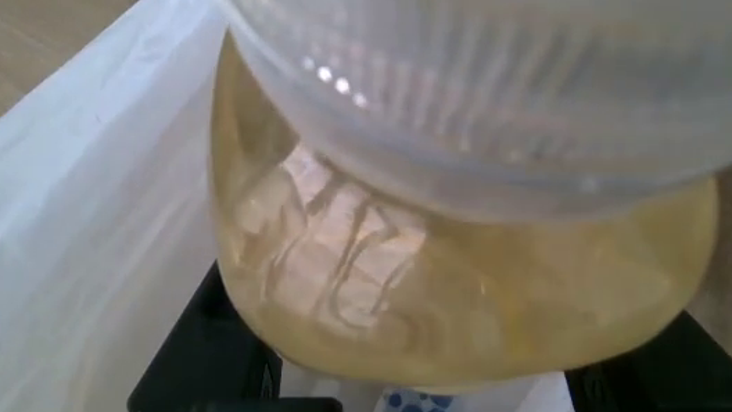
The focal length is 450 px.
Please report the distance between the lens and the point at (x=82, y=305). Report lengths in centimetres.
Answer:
20.4
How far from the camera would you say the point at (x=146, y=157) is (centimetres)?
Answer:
24.0
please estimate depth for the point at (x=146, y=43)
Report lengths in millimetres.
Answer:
281
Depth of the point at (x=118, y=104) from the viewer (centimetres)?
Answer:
25.9
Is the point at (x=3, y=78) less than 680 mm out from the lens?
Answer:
Yes.
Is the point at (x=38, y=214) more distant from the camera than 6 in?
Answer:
Yes.
